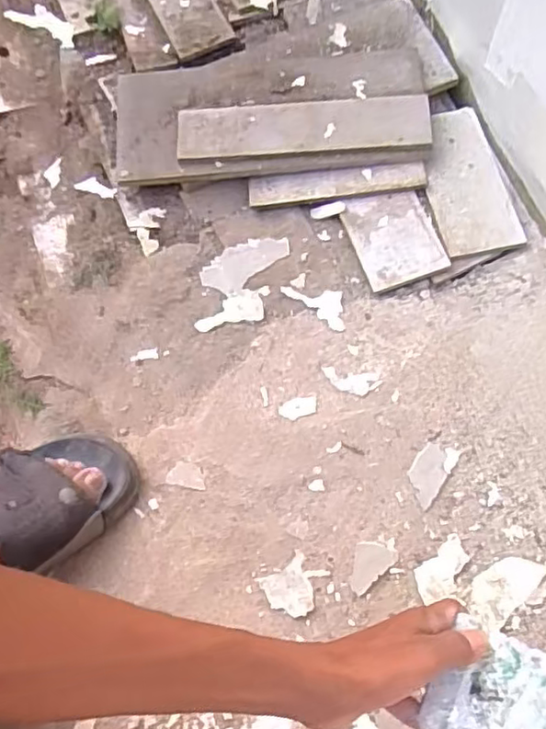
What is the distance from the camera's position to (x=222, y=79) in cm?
77.6

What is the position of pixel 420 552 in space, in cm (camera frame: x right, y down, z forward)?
(13.2, 16.8, 53.8)

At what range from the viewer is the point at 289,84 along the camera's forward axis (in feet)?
2.463

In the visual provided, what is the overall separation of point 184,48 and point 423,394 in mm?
522

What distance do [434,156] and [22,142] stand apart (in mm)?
496

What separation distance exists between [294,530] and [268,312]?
24.1 centimetres

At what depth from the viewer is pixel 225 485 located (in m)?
0.574

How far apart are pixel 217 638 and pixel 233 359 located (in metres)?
0.367

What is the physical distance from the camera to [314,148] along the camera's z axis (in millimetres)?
716

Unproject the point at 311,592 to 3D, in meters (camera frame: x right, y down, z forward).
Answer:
(0.033, 0.199, 0.526)

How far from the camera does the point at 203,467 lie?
58.6 centimetres

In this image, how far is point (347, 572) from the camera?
0.532 meters

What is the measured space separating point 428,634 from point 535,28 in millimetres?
579

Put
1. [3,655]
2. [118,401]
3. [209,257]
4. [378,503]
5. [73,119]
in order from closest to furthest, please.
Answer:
[3,655] → [378,503] → [118,401] → [209,257] → [73,119]

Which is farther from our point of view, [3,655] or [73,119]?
[73,119]

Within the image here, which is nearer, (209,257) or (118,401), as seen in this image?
(118,401)

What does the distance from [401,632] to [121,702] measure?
166 mm

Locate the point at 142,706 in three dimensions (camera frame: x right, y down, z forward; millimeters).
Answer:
(-67, 175, 305)

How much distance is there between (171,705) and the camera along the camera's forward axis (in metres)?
0.312

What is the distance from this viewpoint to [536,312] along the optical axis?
2.083ft

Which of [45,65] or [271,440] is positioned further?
[45,65]

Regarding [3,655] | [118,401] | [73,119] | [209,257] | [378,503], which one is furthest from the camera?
[73,119]

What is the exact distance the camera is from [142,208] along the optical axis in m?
0.747
